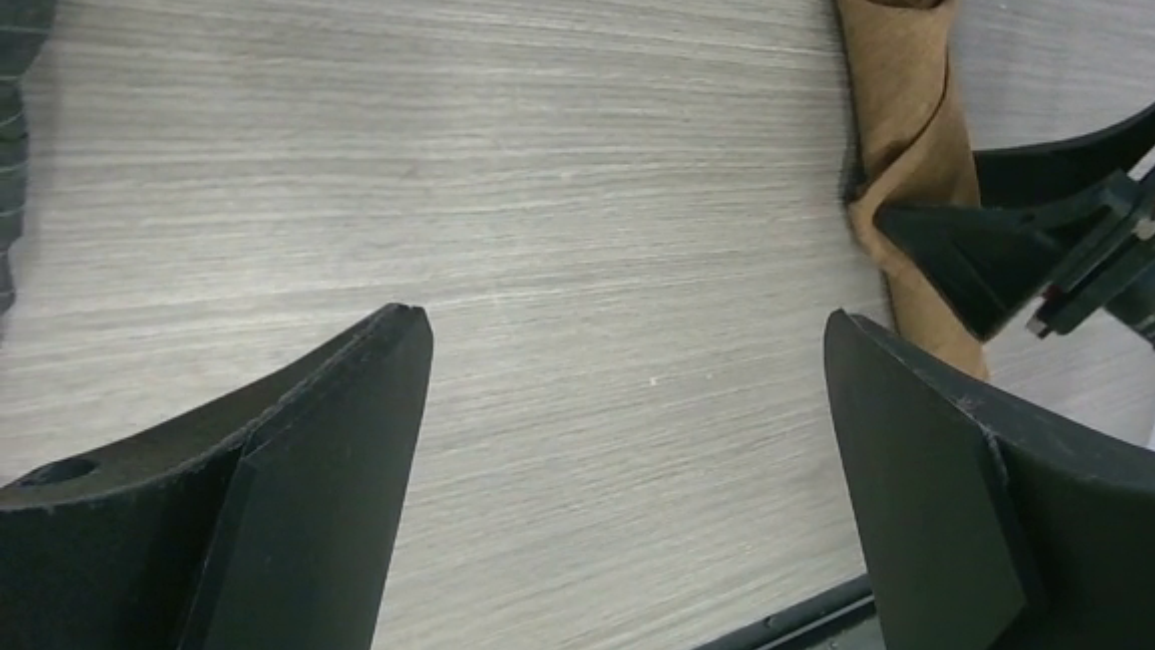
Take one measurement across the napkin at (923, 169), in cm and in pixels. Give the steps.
Physical size ≈ 5.9 cm
Endpoints: (852, 174), (974, 166)
Apparent size = sqrt((974 - 852)^2 + (174 - 166)^2) = 122 px
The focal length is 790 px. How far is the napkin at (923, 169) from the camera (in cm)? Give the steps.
Distance = focal length * physical size / apparent size = 790 * 5.9 / 122 = 38.2 cm
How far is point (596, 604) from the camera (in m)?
0.387
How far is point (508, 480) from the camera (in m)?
0.336
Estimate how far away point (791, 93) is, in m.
0.368
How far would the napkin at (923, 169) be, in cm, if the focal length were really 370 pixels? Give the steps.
Distance = focal length * physical size / apparent size = 370 * 5.9 / 122 = 17.9 cm
